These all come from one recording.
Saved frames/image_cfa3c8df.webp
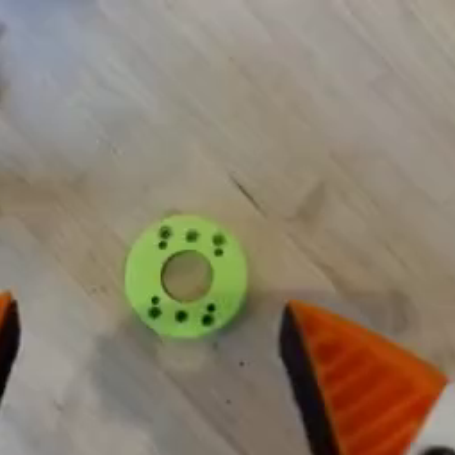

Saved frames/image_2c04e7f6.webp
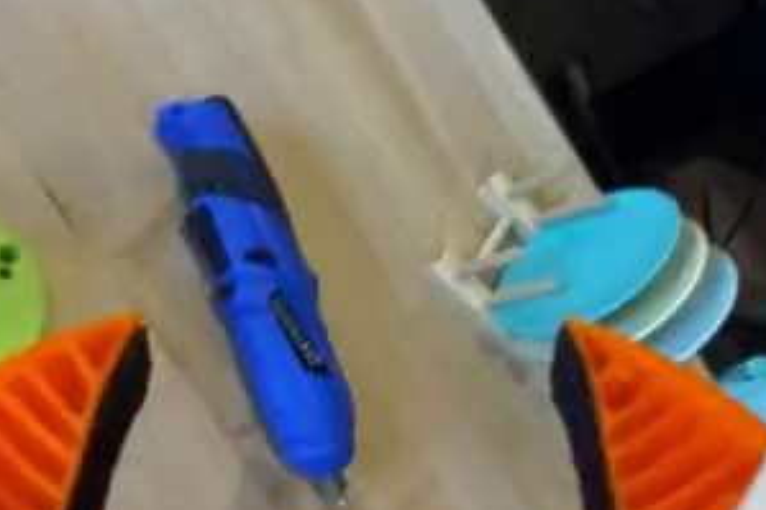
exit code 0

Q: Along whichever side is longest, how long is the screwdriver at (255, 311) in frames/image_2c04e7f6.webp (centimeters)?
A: Roughly 21.9 centimetres at its longest.
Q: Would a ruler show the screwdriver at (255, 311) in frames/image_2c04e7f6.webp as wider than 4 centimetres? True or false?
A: true
